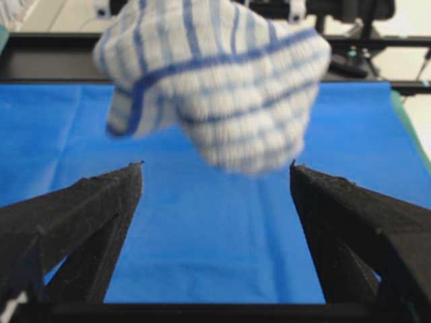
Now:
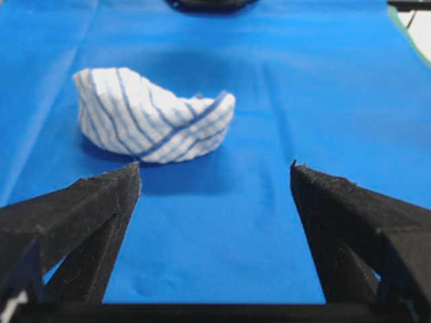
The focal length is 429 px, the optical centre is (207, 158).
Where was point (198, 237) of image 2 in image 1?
out of view
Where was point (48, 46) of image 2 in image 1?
[23, 158]
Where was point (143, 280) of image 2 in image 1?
out of view
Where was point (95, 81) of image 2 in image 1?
hidden
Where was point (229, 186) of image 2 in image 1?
out of view
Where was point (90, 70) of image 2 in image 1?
hidden
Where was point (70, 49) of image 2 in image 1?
[48, 162]
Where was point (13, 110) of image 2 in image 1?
out of view
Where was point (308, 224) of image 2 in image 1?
on the gripper
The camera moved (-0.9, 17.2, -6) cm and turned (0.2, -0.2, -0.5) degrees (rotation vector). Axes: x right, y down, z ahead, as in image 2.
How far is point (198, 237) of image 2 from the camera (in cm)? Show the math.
Match in image 1: out of view, so can't triangulate
Depth by eye ≈ 38.3 cm
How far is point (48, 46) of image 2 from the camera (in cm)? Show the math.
Match in image 1: (23, 158)
Lens distortion: small
Without the rotation = (23, 158) rotated by (-0.2, 0.2, 0.5) degrees = (25, 158)
Parallax in y = 158 − 46 = 112 px
Pixels from centre = 158 − 158 = 0 px
Depth = (focal length × move down − pixels from centre × move ahead) ÷ parallax = (429 × 17.2 − 0 × (-6)) ÷ 112 = (7378.8 − 0) ÷ 112 = 7378.8 ÷ 112 = 65.9 cm
